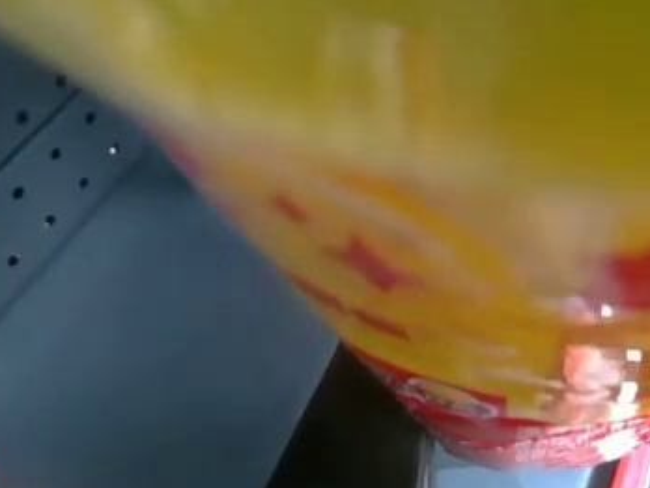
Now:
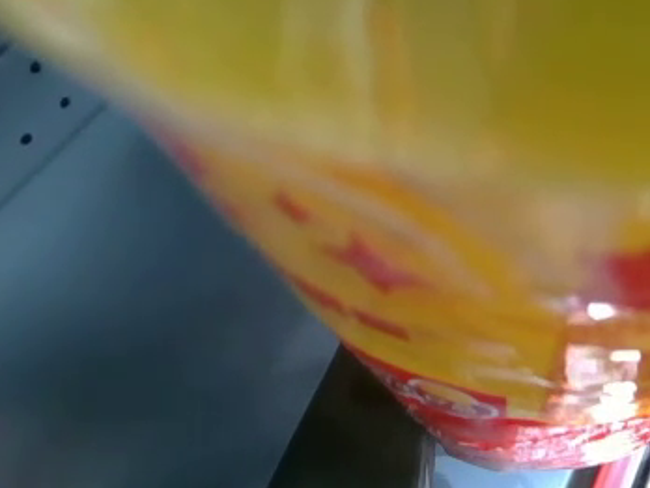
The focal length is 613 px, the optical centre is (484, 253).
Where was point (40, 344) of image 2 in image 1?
[71, 413]
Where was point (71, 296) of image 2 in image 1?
[98, 364]
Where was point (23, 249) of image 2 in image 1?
[51, 324]
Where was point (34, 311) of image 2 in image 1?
[64, 381]
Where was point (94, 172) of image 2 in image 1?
[113, 246]
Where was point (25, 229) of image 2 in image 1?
[52, 304]
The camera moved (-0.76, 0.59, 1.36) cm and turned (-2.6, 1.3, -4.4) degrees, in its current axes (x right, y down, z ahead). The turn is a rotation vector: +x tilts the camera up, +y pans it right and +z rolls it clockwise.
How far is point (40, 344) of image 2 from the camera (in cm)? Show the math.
In image 1: (71, 413)
Lens distortion: too large to triangulate
Estimated depth ≈ 24.6 cm
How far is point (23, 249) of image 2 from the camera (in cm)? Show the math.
In image 1: (51, 324)
Lens distortion: too large to triangulate
Estimated depth ≈ 26.0 cm
